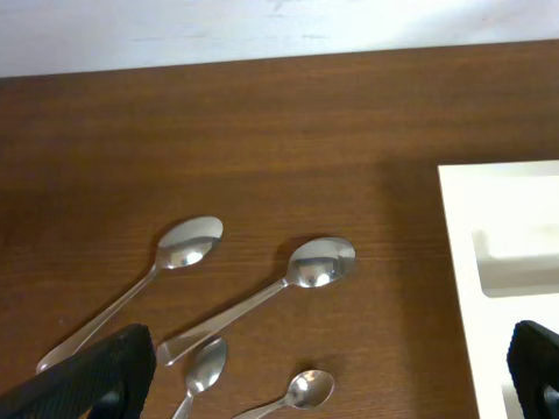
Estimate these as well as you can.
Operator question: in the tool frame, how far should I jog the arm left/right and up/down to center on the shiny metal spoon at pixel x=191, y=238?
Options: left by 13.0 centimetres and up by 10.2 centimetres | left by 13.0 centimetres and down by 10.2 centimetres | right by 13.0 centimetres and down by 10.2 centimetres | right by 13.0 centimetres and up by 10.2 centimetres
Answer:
left by 13.0 centimetres and down by 10.2 centimetres
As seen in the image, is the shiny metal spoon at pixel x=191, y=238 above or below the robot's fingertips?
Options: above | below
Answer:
above
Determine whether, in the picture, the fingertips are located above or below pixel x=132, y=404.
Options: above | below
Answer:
above
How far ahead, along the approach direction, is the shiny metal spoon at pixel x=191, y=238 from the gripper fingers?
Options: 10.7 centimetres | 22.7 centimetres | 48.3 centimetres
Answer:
22.7 centimetres
